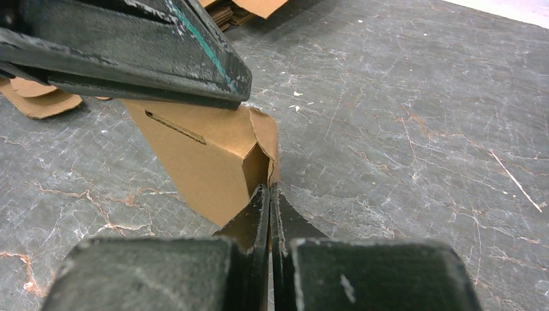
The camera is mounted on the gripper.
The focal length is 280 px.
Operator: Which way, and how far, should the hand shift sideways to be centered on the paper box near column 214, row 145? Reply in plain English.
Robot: Probably 2.4 cm to the left.
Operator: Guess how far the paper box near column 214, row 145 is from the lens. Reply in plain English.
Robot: 12.4 cm from the camera.
